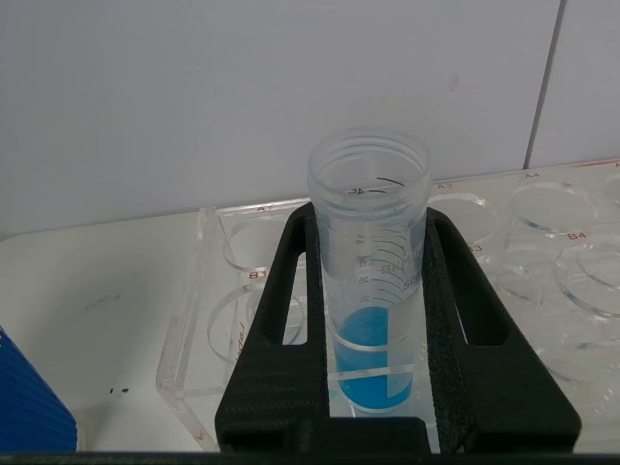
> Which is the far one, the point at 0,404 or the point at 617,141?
the point at 617,141
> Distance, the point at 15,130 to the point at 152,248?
10.8 cm
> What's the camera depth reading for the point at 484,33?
22.8 cm
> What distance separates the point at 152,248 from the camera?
29.9 cm
